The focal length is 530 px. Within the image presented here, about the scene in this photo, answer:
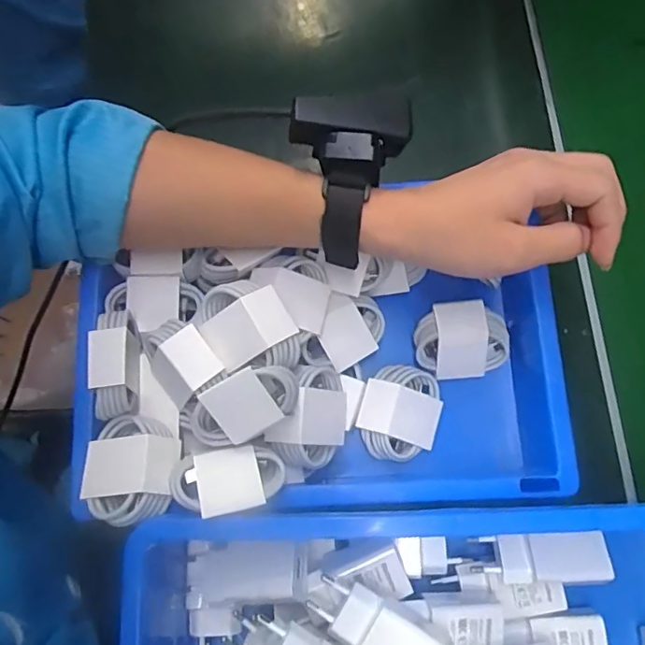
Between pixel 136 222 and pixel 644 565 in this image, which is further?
pixel 644 565

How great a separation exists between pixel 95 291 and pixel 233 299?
0.352 ft

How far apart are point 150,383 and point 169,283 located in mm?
69

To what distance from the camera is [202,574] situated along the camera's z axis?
1.120ft

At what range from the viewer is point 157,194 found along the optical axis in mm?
312

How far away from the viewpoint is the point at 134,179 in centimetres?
31.0

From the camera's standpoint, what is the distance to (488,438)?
0.379 meters

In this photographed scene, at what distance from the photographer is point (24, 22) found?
605 mm

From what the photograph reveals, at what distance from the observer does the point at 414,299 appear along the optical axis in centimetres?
39.5

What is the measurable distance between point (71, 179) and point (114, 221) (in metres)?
0.032

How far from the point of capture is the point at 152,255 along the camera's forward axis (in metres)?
0.367

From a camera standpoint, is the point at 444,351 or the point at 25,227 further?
the point at 444,351

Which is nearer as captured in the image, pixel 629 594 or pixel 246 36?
pixel 629 594

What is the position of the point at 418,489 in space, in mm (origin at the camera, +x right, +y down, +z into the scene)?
(58, 101, 322)

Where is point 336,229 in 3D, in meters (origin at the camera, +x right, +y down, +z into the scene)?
(0.008, -0.055, 0.318)

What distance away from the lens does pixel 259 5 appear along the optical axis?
536 millimetres

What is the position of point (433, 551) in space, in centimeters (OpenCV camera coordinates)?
(7.3, 15.2, 35.4)

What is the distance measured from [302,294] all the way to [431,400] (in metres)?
0.118

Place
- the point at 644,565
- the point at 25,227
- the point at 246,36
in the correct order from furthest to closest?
1. the point at 246,36
2. the point at 644,565
3. the point at 25,227

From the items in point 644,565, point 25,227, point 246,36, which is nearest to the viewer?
point 25,227

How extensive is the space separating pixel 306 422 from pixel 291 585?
3.68 inches

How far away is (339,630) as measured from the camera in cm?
30.6
